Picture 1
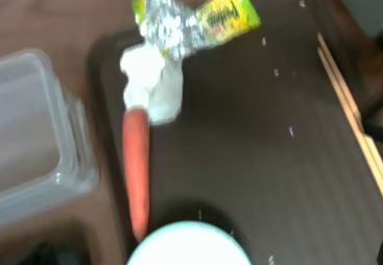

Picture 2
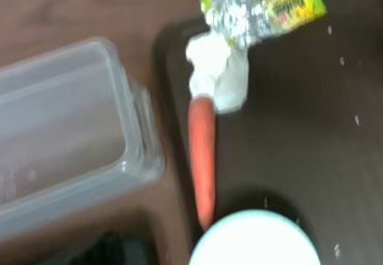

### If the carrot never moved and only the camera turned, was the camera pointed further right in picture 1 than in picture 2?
yes

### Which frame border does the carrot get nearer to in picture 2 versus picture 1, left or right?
right

